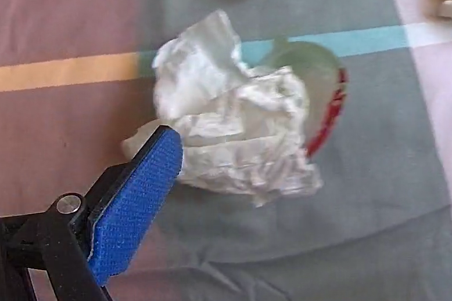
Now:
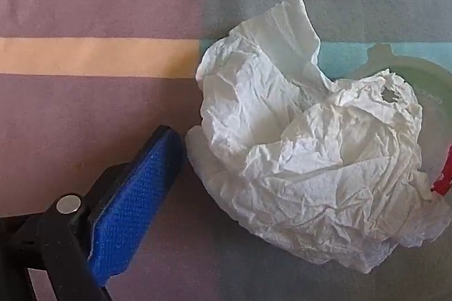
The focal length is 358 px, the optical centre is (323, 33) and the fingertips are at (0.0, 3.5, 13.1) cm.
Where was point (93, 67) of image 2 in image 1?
[71, 78]
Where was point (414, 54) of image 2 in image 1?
[308, 42]
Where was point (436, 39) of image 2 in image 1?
[321, 31]
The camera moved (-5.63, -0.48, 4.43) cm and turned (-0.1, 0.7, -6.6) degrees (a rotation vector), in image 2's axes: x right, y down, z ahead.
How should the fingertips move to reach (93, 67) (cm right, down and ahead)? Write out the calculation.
Same point in image 1: (71, 78)
Lens distortion: too large to triangulate
Depth ~ 11.5 cm
Right of the camera ~ -8.7 cm
Down from the camera ~ 1.3 cm
Offset = (right, down, depth) - fingertips = (-8.7, 1.3, 11.5) - (0.0, 3.5, 13.1) = (-8.7, -2.2, -1.6) cm
If I closed now, would that point be between the fingertips? no
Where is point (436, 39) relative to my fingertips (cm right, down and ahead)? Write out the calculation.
Same point in image 1: (321, 31)
Lens distortion: small
Corrected for the turn = (321, 31) rotated by (0.1, -0.7, 6.6) degrees = (317, 30)
Shift in x = 317 - 436 = -119 px
Pixels from centre = 317 - 323 = -6 px
Depth = (focal length * move right - pixels from centre * move ahead) / shift = (358 * (-5.63) - (-6) * 4.43) / (-119) = (-2015.54 - (-26.58)) / (-119) = -1988.96 / (-119) = 16.7 cm
Right of the camera ~ 5.5 cm
Down from the camera ~ 0.3 cm
Offset = (right, down, depth) - fingertips = (5.5, 0.3, 16.7) - (0.0, 3.5, 13.1) = (5.5, -3.2, 3.6) cm
If I closed now, would that point be between the fingertips? no
